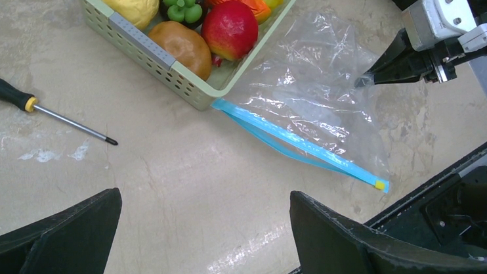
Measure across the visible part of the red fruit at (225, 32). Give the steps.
Physical size ≈ 7.0 cm
Endpoints: (205, 41), (255, 20)
Size in the image = √((255 − 205)² + (41 − 20)²) = 54 px
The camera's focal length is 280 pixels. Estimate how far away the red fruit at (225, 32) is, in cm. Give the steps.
Distance from the camera = focal length × physical size / size in the image = 280 × 7.0 / 54 = 36.3 cm
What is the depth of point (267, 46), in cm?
44.7
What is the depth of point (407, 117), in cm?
51.4
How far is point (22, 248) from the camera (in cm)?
7.4
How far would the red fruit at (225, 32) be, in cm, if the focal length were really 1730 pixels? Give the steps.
Distance from the camera = focal length × physical size / size in the image = 1730 × 7.0 / 54 = 224.3 cm
